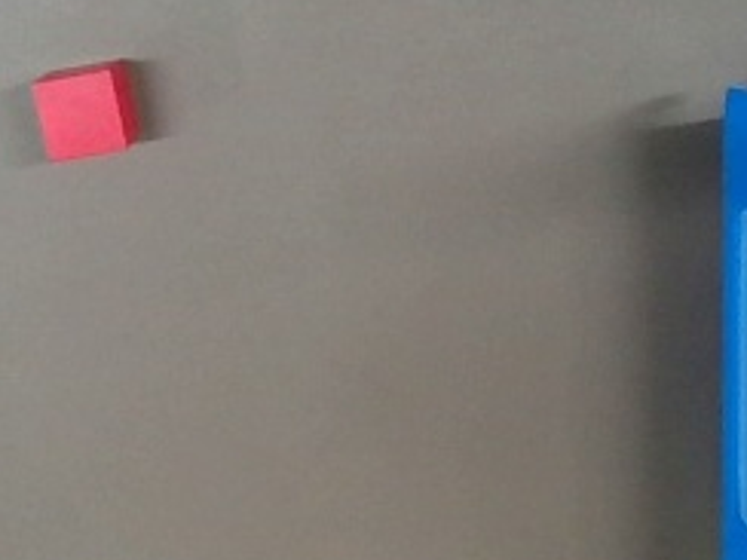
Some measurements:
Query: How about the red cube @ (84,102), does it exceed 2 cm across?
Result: yes
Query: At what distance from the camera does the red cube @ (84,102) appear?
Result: It's roughly 0.510 m from the lens.
